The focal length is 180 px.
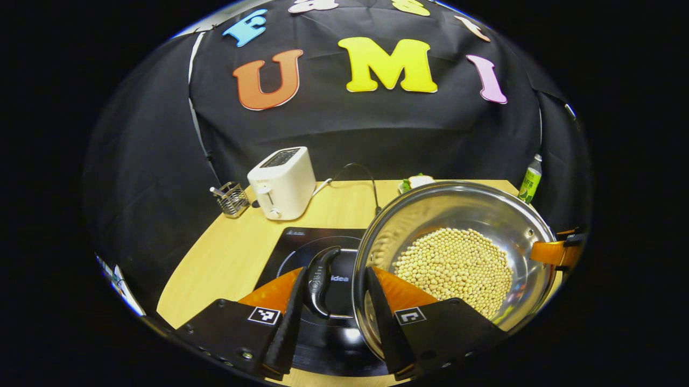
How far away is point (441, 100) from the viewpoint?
487 millimetres

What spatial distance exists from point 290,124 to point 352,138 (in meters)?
0.25

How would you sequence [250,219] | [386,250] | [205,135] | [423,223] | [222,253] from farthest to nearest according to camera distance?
[205,135], [250,219], [222,253], [423,223], [386,250]

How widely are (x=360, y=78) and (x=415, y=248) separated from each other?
0.64m

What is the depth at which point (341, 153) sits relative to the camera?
2.159ft

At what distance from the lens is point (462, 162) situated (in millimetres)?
606

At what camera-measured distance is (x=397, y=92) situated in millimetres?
509

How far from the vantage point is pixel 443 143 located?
58.3 centimetres

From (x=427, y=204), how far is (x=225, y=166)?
87.7 centimetres

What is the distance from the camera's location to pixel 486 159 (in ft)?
1.87

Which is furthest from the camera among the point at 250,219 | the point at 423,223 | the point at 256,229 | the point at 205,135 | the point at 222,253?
the point at 205,135

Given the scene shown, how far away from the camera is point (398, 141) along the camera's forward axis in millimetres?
608

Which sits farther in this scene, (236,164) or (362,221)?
(236,164)

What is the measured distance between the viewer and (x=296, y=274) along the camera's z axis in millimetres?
126

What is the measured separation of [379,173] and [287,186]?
16.41 inches

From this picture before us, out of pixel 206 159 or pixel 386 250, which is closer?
pixel 386 250

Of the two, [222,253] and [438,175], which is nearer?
[222,253]

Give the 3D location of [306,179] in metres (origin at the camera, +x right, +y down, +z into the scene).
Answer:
(-0.111, -0.059, 0.504)

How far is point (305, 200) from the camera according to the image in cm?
48.9

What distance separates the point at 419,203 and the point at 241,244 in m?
0.42

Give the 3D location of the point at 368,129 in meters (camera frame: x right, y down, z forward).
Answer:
(0.097, -0.283, 0.594)

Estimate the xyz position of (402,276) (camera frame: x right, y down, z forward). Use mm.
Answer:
(72, 108, 177)

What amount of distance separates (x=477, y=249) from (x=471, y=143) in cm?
61.5
